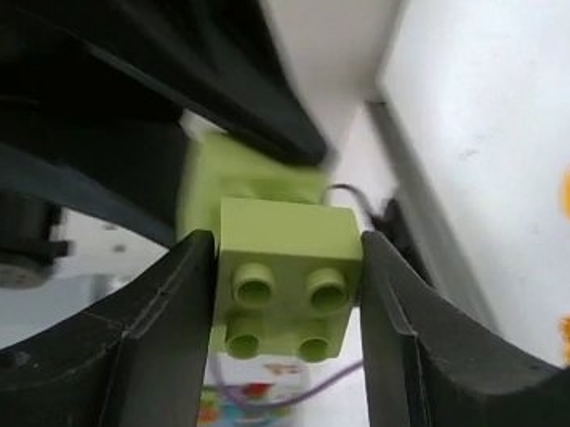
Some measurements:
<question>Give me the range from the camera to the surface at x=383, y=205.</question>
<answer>72.7 cm</answer>
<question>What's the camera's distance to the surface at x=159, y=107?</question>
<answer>22.2 cm</answer>
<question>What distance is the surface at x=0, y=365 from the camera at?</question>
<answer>7.2 cm</answer>
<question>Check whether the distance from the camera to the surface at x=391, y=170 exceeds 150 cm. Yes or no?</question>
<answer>no</answer>
